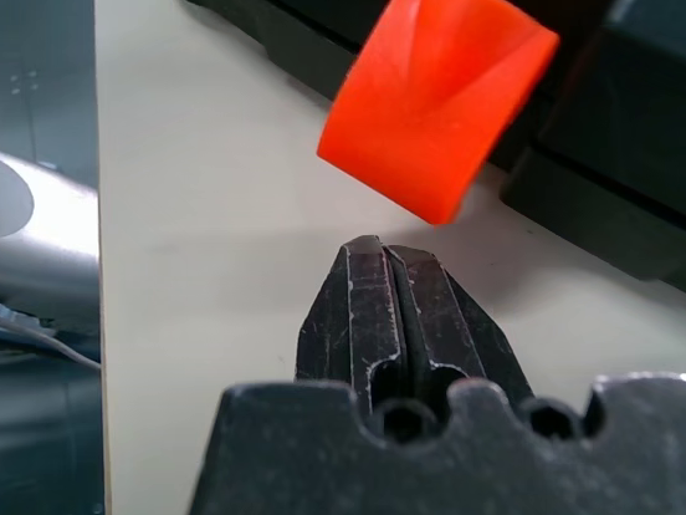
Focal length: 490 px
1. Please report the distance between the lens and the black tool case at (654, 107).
3.4in.
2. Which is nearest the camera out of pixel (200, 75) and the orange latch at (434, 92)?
The orange latch at (434, 92).
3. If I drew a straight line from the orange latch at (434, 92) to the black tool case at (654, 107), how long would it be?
1.6in.
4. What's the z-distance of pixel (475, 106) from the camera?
3.3in.
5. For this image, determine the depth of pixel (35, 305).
11.6in.
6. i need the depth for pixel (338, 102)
3.5in.
